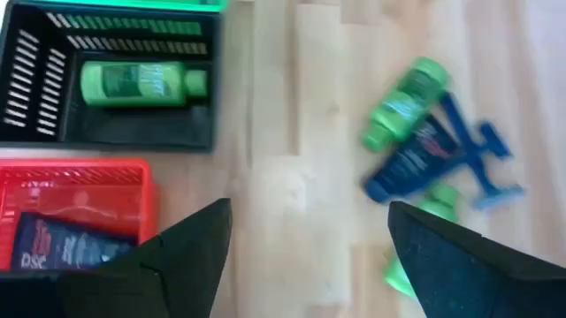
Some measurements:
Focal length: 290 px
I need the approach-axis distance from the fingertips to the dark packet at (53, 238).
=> The approach-axis offset between the TCP and the dark packet at (53, 238) is 85 mm.
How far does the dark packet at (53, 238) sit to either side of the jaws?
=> Lining my fingers up with the dark packet at (53, 238) takes a sideways move of 187 mm left.
